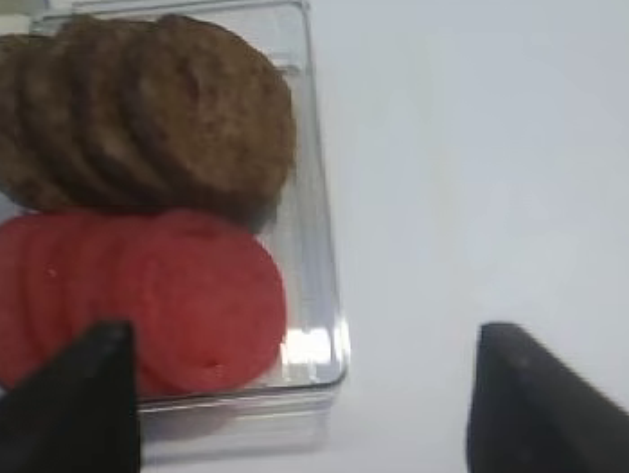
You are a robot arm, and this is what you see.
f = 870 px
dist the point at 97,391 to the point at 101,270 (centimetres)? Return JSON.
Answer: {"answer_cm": 27}
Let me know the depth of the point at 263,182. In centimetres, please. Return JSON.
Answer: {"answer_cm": 40}
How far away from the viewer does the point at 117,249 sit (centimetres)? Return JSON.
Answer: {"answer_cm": 37}
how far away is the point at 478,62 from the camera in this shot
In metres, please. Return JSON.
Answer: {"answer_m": 0.45}
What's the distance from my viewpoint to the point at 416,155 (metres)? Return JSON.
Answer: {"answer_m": 0.43}
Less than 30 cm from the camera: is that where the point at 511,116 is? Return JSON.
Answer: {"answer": false}
